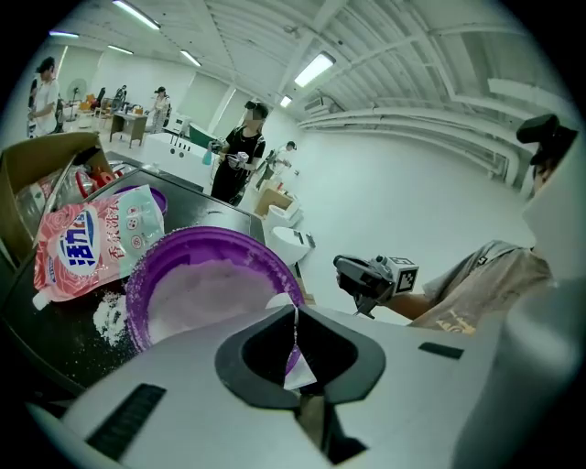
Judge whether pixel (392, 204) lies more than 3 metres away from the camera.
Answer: Nope.
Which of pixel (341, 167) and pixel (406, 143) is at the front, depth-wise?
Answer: Of pixel (341, 167) and pixel (406, 143), the shallower in depth is pixel (406, 143).
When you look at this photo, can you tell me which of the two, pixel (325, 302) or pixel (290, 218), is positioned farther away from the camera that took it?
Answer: Out of pixel (325, 302) and pixel (290, 218), the one further from the camera is pixel (290, 218).
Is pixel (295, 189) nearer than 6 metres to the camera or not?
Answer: Yep.
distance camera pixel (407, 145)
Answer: Relative to the camera, pixel (407, 145) sits at a depth of 1.27 metres.
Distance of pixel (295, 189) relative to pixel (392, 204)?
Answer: Straight-line distance, pixel (392, 204) to pixel (295, 189): 2.38 metres.
